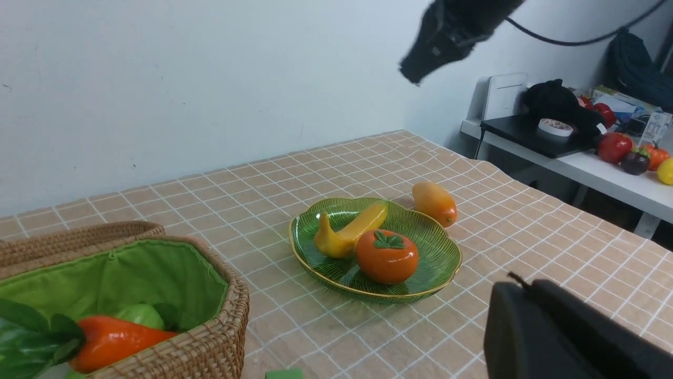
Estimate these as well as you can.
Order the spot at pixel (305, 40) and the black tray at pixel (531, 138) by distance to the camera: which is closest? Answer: The spot at pixel (305, 40)
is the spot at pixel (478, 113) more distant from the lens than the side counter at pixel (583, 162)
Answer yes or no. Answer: Yes
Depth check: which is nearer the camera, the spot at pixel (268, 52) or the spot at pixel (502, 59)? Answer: The spot at pixel (268, 52)
